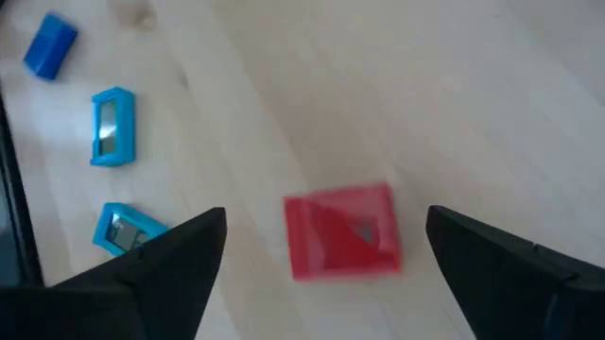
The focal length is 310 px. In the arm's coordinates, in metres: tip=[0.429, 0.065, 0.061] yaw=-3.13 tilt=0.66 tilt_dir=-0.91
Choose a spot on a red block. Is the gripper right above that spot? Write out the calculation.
Red block: pixel (342, 231)
Where the gripper would land: (362, 219)
Offset right in the image ~ -0.010 m
Offset up in the image ~ -0.006 m
Image right, in the arm's axes = (cos(yaw), sin(yaw)) = (cos(-3.13), sin(-3.13)) = (-1.000, -0.012)
Image up, in the arm's axes = (-sin(yaw), cos(yaw)) = (0.012, -1.000)
Move = offset right * image right + offset up * image up = -0.010 * (-1.000, -0.012) + (-0.006) * (0.012, -1.000) = (0.010, 0.006) m
New position = tip + move = (0.429, 0.065) + (0.010, 0.006) = (0.439, 0.071) m
Length of the move = sqrt(0.010**2 + 0.006**2) = 0.012 m
Lined up (within 0.02 m)? 0.012 < 0.02, so yes
